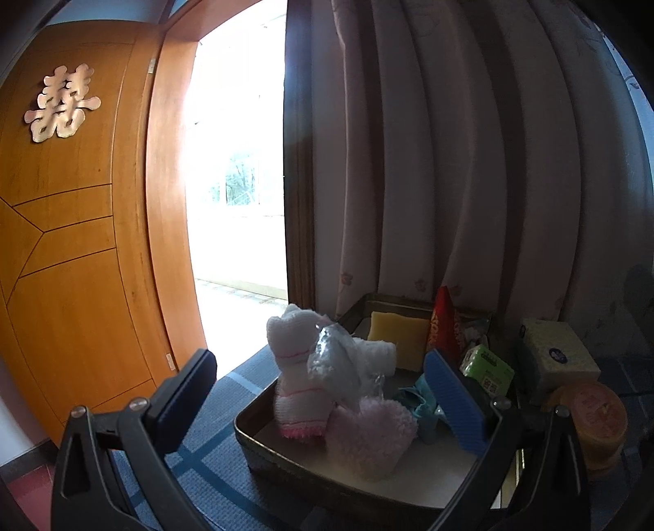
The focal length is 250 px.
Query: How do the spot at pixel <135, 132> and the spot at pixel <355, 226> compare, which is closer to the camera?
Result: The spot at pixel <355, 226>.
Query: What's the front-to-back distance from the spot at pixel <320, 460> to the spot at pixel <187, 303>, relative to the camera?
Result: 36.4 inches.
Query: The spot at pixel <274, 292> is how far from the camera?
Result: 82.4 inches.
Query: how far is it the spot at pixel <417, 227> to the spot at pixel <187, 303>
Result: 43.3 inches.
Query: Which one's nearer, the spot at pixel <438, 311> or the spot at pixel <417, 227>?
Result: The spot at pixel <438, 311>.
